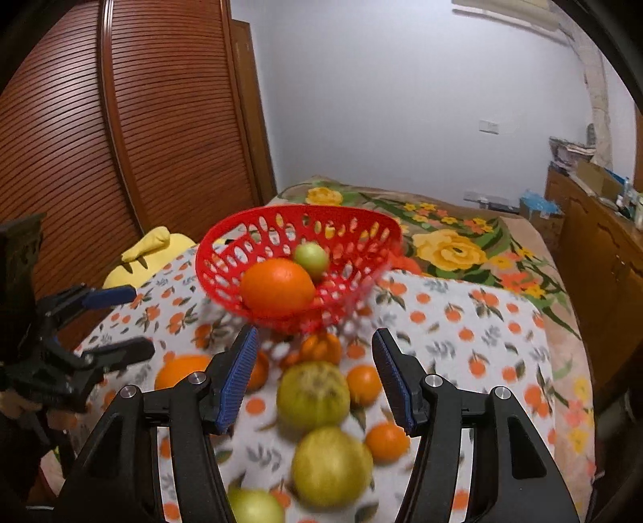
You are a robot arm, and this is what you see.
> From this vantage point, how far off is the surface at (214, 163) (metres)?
About 1.057 m.
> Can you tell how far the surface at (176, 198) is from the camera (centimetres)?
About 90.3 cm.
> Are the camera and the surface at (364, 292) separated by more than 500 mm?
No.
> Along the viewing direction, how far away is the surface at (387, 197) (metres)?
About 1.273 m.
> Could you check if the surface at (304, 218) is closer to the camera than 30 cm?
No.
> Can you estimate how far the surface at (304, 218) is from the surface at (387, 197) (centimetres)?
About 101.7 cm.
